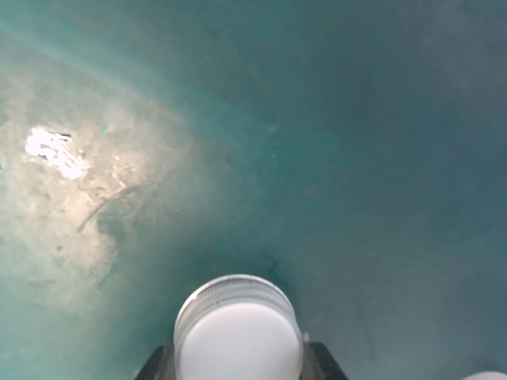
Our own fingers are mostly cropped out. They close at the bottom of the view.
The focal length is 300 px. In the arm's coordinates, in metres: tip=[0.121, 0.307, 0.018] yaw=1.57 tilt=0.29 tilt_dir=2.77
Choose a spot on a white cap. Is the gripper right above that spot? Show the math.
White cap: at (237, 337)
Where the gripper would land: (232, 365)
Gap right in the picture: about 0.001 m
Gap up in the picture: about 0.014 m
Picture right, in the arm's axes = (cos(yaw), sin(yaw)) = (cos(1.57), sin(1.57)) = (0.001, 1.000)
Picture up, in the arm's axes = (-sin(yaw), cos(yaw)) = (-1.000, 0.001)
Move = gap right * picture right + gap up * picture up = 0.001 * (0.001, 1.000) + 0.014 * (-1.000, 0.001) = (-0.014, 0.001) m
Target = tip + move = (0.121, 0.307) + (-0.014, 0.001) = (0.107, 0.308) m
Length of the move = sqrt((-0.014)^2 + 0.001^2) = 0.014 m
Lined up (within 0.02 m)? 0.014 < 0.02, so yes
